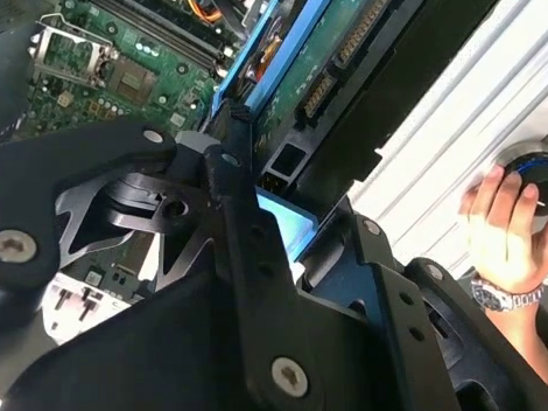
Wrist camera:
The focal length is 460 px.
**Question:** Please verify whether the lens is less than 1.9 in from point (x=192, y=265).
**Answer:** nope

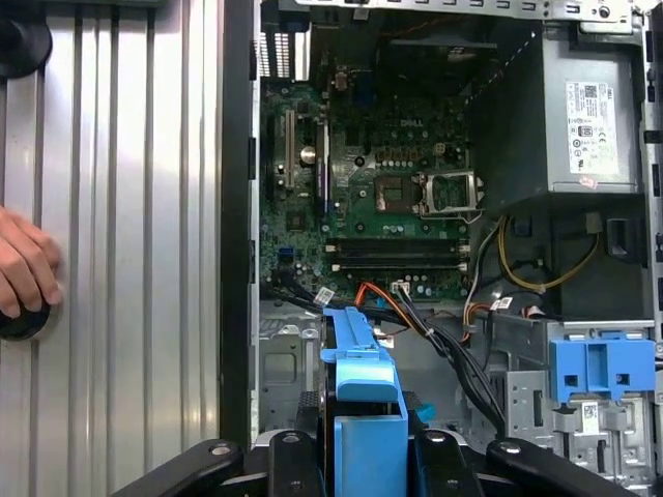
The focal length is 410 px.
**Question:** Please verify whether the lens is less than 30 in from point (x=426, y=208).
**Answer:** yep

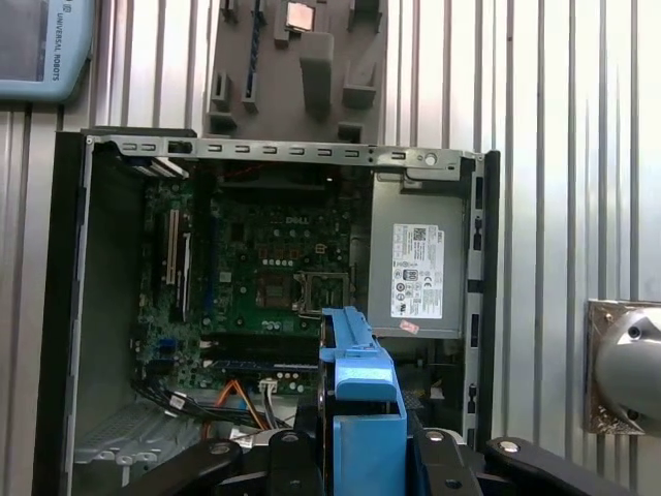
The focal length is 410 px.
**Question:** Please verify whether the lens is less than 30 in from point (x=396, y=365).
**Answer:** yep

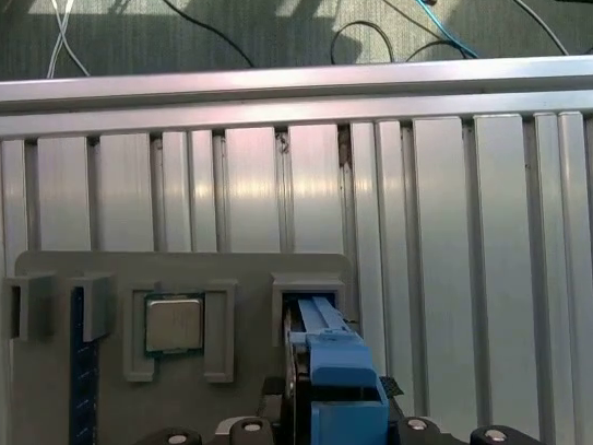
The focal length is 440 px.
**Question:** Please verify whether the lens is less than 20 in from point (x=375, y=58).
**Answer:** nope

